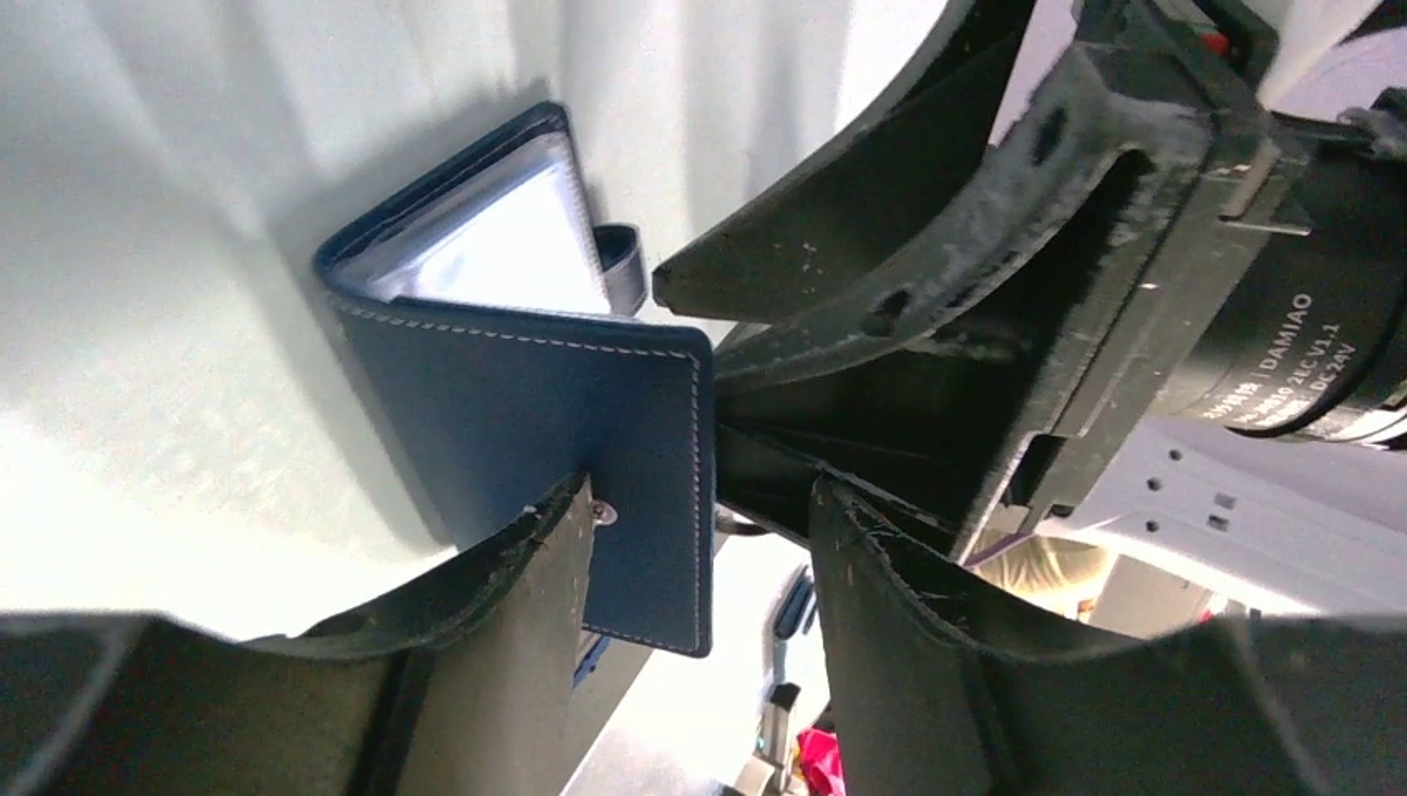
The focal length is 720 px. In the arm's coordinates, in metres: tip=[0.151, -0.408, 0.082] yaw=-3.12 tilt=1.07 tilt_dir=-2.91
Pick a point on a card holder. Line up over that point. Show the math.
Card holder: pixel (525, 397)
Where the gripper would land: (434, 382)
Gap right in the image ≈ -0.014 m (measured in the arm's xy plane; from this camera angle, the point appears right of the landing spot)
Gap up in the image ≈ 0.022 m (measured in the arm's xy plane; from this camera angle, the point appears below the landing spot)
Image right, in the arm's axes = (cos(yaw), sin(yaw)) = (cos(-3.12), sin(-3.12)) = (-1.000, -0.022)
Image up, in the arm's axes = (-sin(yaw), cos(yaw)) = (0.022, -1.000)
Move = gap right × image right + gap up × image up = -0.014 × (-1.000, -0.022) + 0.022 × (0.022, -1.000) = (0.014, -0.022) m
New position = tip + move = (0.151, -0.408) + (0.014, -0.022) = (0.165, -0.430) m
Distance to move = √(0.014² + (-0.022)²) = 0.026 m
Lined up to begin with (within 0.02 m)? 0.026 ≥ 0.02, so no
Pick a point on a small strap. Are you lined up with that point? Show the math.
Small strap: pixel (618, 236)
Where the gripper would land: (434, 382)
Gap right in the image ≈ 0.068 m
Gap up in the image ≈ 0.012 m
Image right, in the arm's axes = (cos(yaw), sin(yaw)) = (cos(-3.12), sin(-3.12)) = (-1.000, -0.022)
Image up, in the arm's axes = (-sin(yaw), cos(yaw)) = (0.022, -1.000)
Move = gap right × image right + gap up × image up = 0.068 × (-1.000, -0.022) + 0.012 × (0.022, -1.000) = (-0.068, -0.013) m
New position = tip + move = (0.151, -0.408) + (-0.068, -0.013) = (0.083, -0.421) m
Distance to move = √((-0.068)² + (-0.013)²) = 0.069 m
Lined up (within 0.02 m)? 0.069 ≥ 0.02, so no
